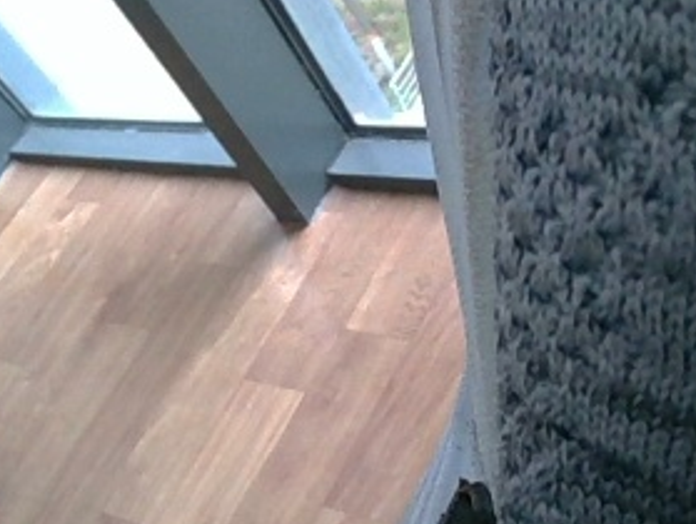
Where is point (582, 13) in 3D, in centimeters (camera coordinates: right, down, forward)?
(1.7, -1.8, 7.1)

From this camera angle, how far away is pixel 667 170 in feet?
0.209

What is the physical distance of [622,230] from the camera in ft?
0.218

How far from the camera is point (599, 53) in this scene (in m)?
0.069

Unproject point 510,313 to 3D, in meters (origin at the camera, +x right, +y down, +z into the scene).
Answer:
(0.013, 0.004, 0.077)

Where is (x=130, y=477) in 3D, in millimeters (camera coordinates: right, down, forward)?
(-249, 251, 1170)

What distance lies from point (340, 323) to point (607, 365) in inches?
44.22

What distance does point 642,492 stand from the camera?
0.065 metres

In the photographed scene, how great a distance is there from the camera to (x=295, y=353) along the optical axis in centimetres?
118.7

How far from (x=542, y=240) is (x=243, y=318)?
1216 mm

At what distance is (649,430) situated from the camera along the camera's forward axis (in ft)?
0.214

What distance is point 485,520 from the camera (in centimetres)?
7.9

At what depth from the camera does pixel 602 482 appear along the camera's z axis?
2.65 inches

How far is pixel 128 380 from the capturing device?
1302 millimetres
